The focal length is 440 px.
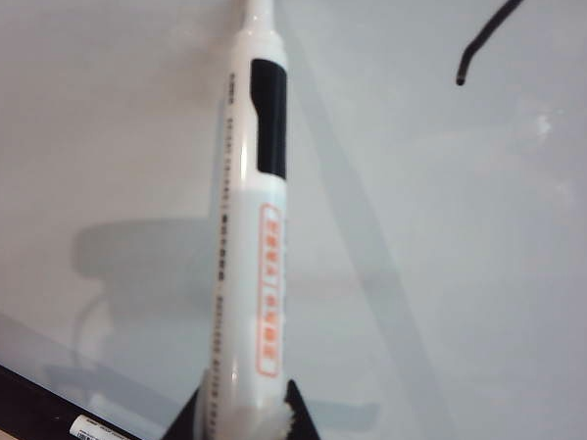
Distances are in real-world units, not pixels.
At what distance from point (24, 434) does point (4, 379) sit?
1.72 inches

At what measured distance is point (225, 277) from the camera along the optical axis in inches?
3.64

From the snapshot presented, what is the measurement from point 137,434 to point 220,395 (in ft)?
0.945

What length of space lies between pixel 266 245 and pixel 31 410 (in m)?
0.330

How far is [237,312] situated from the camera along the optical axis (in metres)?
0.089

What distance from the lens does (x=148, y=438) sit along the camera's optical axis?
32.2cm

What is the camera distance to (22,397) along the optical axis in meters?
0.333

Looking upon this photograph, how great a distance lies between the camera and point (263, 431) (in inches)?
3.21

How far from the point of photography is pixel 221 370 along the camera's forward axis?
0.281ft

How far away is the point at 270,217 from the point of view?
98 millimetres

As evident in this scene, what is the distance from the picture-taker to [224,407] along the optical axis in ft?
0.272

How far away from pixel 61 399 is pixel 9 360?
47mm

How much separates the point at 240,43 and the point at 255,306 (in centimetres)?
6.4

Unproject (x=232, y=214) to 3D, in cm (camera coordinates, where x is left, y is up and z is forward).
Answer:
(1.3, 0.1, 9.6)

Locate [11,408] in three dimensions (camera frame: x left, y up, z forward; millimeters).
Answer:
(208, -139, 329)

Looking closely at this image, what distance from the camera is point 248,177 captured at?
98 mm

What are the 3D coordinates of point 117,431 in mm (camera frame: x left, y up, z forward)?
(133, -159, 338)
